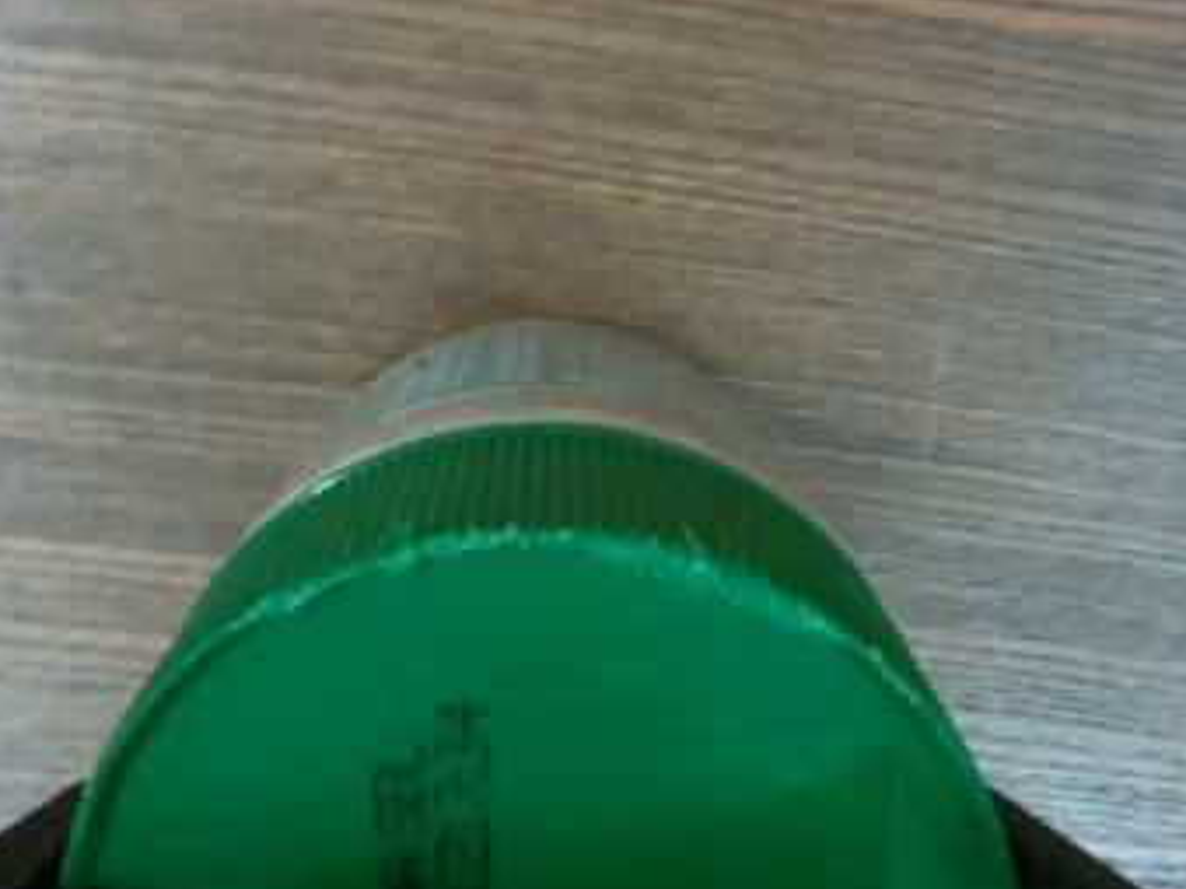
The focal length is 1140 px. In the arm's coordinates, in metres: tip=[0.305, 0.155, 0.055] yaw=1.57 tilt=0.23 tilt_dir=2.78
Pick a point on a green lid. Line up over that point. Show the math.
Green lid: at (533, 796)
Where the gripper would land: (532, 837)
Offset right in the picture ≈ -0.001 m
Offset up in the picture ≈ 0.015 m
Picture right, in the arm's axes = (cos(yaw), sin(yaw)) = (cos(1.57), sin(1.57)) = (0.001, 1.000)
Picture up, in the arm's axes = (-sin(yaw), cos(yaw)) = (-1.000, 0.001)
Move = offset right · picture right + offset up · picture up = -0.001 · (0.001, 1.000) + 0.015 · (-1.000, 0.001) = (-0.015, -0.001) m
New position = tip + move = (0.305, 0.155) + (-0.015, -0.001) = (0.290, 0.154) m
Distance to move = √((-0.015)² + (-0.001)²) = 0.015 m
Lined up to begin with (within 0.02 m)? 0.015 < 0.02, so yes
